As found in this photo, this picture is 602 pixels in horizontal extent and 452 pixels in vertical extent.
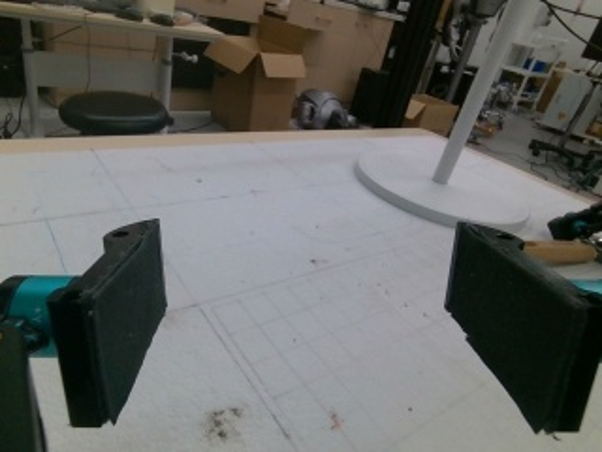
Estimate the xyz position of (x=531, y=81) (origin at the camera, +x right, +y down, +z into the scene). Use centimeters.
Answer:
(259.9, -163.3, 482.0)

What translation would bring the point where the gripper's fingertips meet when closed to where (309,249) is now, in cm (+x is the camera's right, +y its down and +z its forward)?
(0.5, 1.3, 22.2)

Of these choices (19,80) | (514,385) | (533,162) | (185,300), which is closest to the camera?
(514,385)

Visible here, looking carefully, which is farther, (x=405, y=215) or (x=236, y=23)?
(x=236, y=23)

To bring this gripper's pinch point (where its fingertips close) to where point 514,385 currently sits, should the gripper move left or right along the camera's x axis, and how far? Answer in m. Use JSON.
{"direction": "right", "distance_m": 0.041}

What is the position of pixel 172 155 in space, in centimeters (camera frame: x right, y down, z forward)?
(-14.3, -7.8, 44.2)

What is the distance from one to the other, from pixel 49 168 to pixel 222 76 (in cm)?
216.7

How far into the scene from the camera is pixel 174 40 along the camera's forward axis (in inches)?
84.43

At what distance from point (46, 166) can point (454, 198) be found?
1.397 ft

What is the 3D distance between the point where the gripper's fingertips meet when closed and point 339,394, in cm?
13.3

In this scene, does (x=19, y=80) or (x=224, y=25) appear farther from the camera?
(x=224, y=25)

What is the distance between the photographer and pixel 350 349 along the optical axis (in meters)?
0.247

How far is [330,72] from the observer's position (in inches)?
118.42

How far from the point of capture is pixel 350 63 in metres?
3.100

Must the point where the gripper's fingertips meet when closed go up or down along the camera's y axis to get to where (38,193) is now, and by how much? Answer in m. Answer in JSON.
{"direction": "up", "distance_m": 0.033}

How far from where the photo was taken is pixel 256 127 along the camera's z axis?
226.8 cm

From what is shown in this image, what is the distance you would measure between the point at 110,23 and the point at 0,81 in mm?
1211

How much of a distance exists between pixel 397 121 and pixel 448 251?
4.154ft

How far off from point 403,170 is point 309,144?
0.444ft

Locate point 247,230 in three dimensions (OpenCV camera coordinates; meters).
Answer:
(-0.045, 0.004, 0.339)

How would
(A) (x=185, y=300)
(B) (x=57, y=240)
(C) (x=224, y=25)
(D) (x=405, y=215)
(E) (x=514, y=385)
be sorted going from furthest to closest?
(C) (x=224, y=25)
(D) (x=405, y=215)
(B) (x=57, y=240)
(A) (x=185, y=300)
(E) (x=514, y=385)

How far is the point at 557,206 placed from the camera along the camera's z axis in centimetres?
57.6

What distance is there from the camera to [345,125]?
2.520 meters

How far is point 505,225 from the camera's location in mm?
441

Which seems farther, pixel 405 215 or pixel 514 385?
pixel 405 215

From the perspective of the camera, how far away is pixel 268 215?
36.9cm

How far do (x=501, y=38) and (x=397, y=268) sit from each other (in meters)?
0.273
